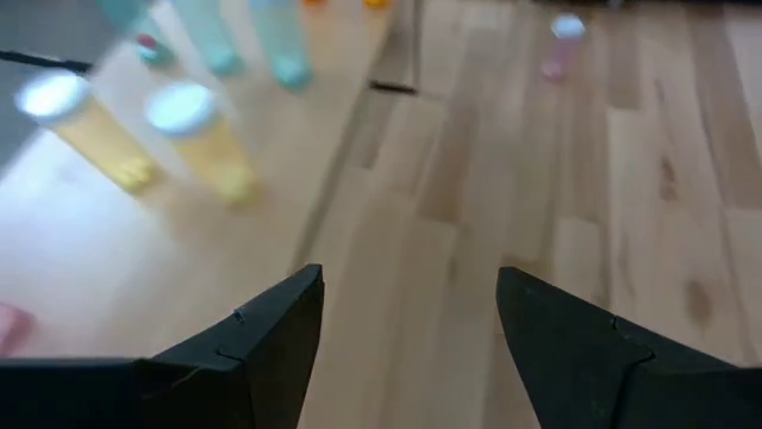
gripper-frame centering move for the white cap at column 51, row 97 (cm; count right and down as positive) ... (-15.6, -4.8)
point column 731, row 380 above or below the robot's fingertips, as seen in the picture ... below
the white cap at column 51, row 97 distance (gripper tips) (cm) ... 18.1
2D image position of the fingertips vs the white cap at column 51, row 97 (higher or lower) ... lower
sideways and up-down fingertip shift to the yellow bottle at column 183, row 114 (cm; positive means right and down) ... (-9.0, -4.2)
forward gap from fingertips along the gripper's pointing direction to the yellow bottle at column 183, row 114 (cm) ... 6.1
